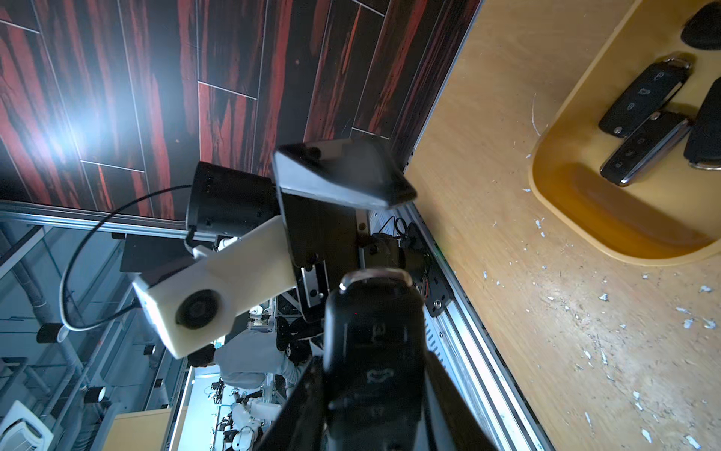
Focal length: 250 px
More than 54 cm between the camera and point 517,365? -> No
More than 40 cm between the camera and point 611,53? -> No
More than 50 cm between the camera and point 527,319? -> No
